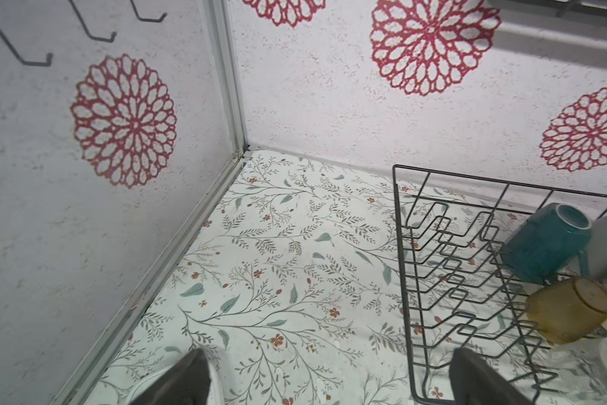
Prompt: How much does the wrist need to advance for the fingertips to be even with the teal mug at <553, 234>? I need it in cm. Roughly is fine. Answer in a sentence.
Response: Depth-wise, along the approach, the teal mug at <553, 234> lies in front of the fingers by 26 cm.

Prompt: Tell me the sideways distance I'd have to cover to line up with the teal mug at <553, 234>. I need it in cm. Roughly is fine. Answer in a sentence.
Response: With respect to the gripper tips, the lateral displacement of the teal mug at <553, 234> is 31 cm right.

Prompt: The amber tumbler sideways from the fingers: how far? I need it in cm. Roughly is fine. Answer in a sentence.
Response: In the left-right direction, the amber tumbler is displaced from the claw by 31 cm right.

Prompt: find the forward offset of the amber tumbler from the fingertips along the gripper's axis
I need it in cm. Roughly is fine. Answer in a sentence.
Response: Along where the gripper points, the separation between its tips and the amber tumbler is 19 cm.

